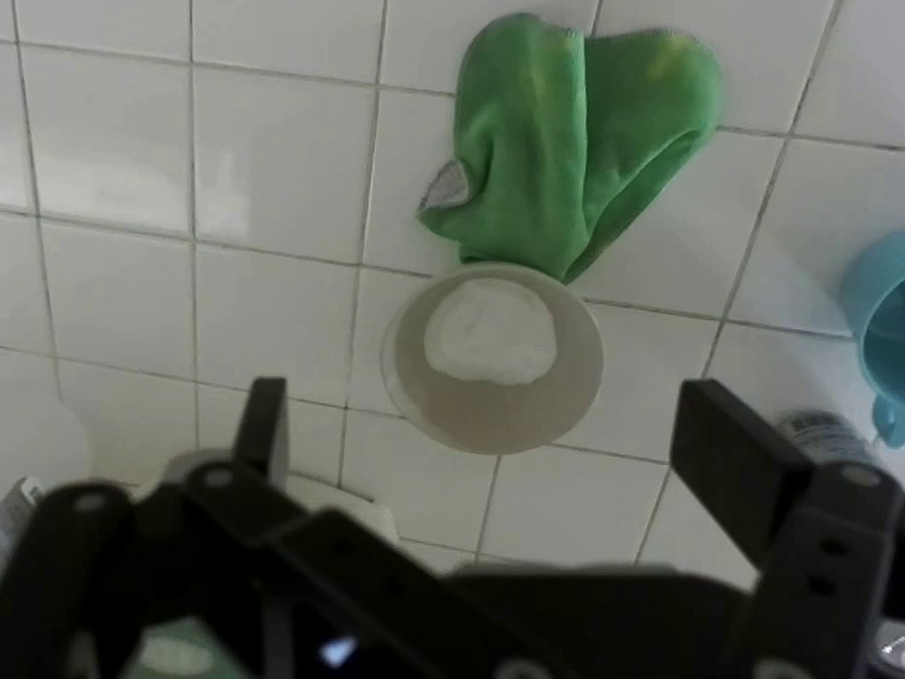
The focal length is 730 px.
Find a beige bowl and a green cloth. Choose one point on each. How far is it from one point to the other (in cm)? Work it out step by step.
Beige bowl: at (488, 417), depth ≈ 45.6 cm
Green cloth: at (585, 112), depth ≈ 37.6 cm
Gap across the image ≈ 17.2 cm
Depth gap = 45.6 - 37.6 = 8.0 cm
Straight-line distance = √(gap across the image² + depth gap²) = √(17.2² + 8.0²) = 19.0 cm
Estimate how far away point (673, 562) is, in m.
0.525
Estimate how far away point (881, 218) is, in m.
0.399
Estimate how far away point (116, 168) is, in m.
0.471
